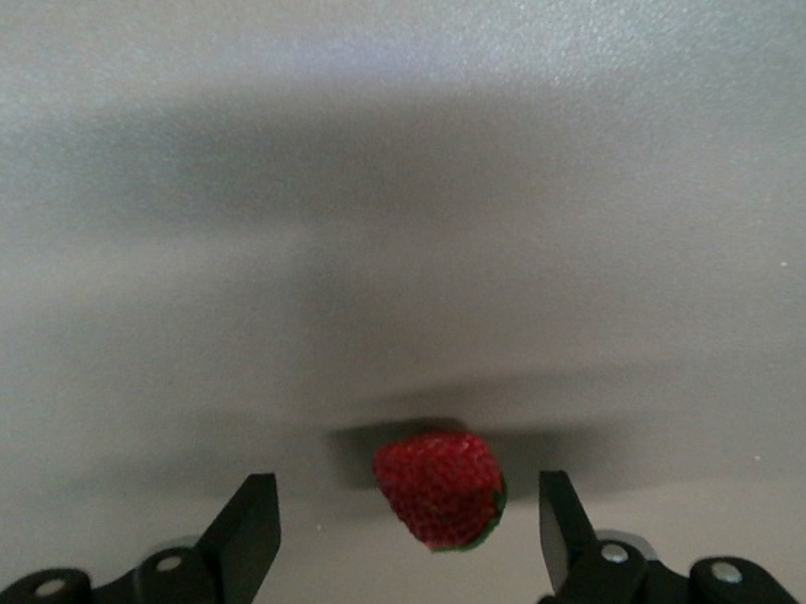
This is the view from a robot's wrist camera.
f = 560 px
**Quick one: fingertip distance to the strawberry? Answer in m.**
0.022 meters.

